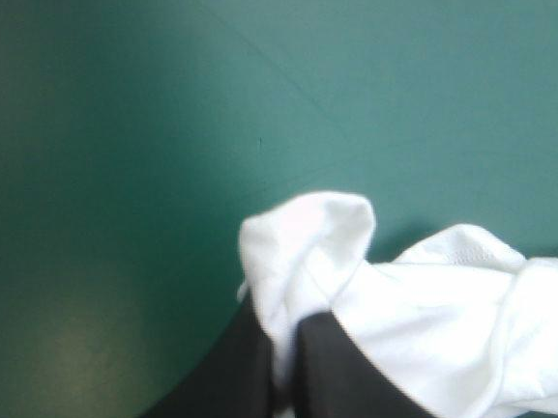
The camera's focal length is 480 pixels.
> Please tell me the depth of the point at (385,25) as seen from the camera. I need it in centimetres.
24.9 centimetres
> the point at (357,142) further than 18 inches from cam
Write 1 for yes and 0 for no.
0
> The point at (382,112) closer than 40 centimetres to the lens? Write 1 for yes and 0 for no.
1
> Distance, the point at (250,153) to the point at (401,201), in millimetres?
82 millimetres
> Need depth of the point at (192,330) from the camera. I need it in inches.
9.6 inches
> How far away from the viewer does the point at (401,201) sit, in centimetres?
24.9 centimetres
